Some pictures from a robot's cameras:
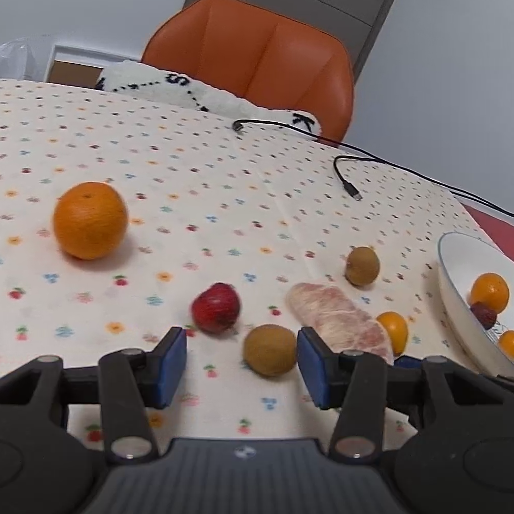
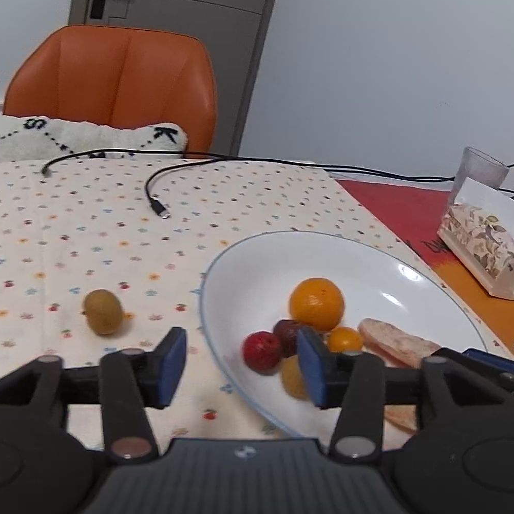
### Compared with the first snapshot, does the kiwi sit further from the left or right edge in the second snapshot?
Right

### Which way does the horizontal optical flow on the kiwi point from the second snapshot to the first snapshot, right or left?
Right

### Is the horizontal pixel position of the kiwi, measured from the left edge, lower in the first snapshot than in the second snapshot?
No

